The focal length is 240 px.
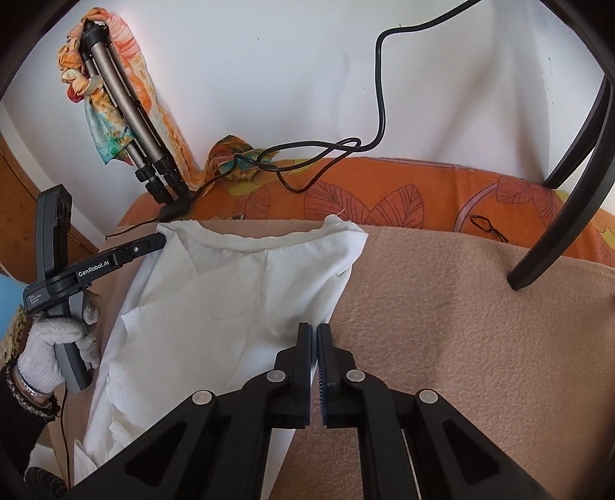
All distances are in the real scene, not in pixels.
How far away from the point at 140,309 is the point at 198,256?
7.4 cm

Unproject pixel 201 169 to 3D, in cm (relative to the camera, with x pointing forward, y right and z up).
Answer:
(27.0, -14.3, 12.7)

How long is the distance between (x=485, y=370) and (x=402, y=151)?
18.2 centimetres

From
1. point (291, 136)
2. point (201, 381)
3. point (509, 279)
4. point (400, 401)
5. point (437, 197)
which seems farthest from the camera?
point (291, 136)

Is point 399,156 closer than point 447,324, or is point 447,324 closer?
point 447,324

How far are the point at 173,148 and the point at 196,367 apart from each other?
0.239 meters

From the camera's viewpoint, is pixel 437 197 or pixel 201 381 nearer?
pixel 201 381

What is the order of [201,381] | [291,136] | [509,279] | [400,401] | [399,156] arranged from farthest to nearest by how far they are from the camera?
[291,136], [399,156], [201,381], [509,279], [400,401]

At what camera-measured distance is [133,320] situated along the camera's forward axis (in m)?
0.161

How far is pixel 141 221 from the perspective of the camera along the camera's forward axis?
0.320 meters

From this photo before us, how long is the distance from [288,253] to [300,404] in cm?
9.8

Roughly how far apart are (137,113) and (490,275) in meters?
0.356

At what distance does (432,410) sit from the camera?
55mm

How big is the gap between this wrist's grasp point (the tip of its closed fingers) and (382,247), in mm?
68

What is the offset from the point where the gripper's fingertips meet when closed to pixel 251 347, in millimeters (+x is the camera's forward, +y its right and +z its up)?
(2, -36, -11)

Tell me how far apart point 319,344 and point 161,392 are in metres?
0.124

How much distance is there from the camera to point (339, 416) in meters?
0.064

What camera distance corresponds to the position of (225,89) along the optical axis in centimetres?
18.0

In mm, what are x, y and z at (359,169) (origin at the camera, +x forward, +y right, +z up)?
(196, 44, 86)

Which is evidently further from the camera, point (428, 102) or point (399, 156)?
point (399, 156)

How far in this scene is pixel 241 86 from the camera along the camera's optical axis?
0.572 feet

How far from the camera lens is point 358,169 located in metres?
0.196

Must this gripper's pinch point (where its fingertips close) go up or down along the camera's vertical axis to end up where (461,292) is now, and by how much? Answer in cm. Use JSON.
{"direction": "up", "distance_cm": 2.1}

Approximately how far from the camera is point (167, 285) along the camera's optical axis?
0.586ft

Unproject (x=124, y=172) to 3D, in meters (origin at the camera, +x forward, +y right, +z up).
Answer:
(0.390, -0.431, 0.216)

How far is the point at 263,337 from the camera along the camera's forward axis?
132 millimetres

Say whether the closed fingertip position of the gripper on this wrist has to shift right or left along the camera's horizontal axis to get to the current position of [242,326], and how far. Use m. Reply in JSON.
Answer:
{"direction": "left", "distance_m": 0.044}
